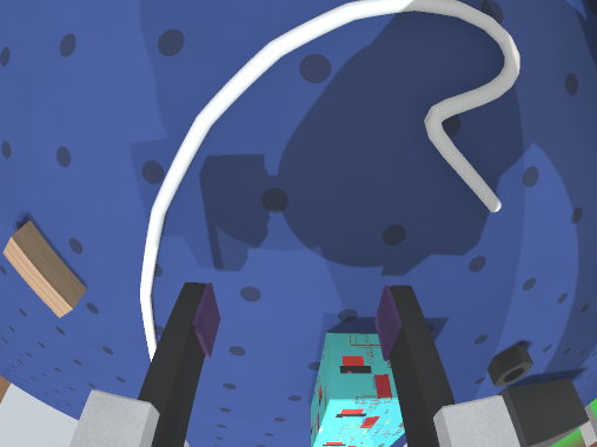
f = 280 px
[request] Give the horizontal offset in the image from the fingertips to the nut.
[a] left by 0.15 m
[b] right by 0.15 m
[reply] [b]
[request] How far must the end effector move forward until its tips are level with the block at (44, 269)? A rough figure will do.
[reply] 0.01 m
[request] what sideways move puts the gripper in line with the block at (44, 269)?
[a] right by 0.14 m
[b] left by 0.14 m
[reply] [b]
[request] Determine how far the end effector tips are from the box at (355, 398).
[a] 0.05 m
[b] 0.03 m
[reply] [a]
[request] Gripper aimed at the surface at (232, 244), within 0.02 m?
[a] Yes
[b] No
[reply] [b]
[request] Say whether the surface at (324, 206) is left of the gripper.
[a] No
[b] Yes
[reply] [a]
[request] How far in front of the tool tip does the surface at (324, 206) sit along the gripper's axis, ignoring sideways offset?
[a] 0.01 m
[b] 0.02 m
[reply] [b]
